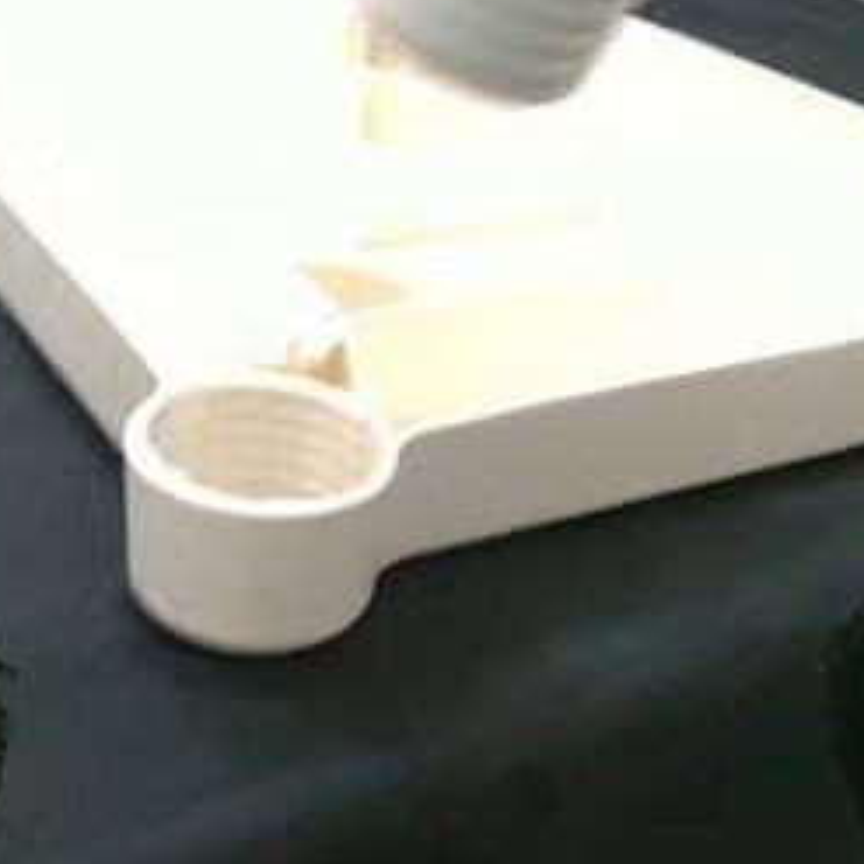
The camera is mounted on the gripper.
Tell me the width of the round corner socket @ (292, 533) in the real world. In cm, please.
Roughly 5.5 cm.
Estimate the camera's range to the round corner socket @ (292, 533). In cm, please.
I'd say 30.4 cm.
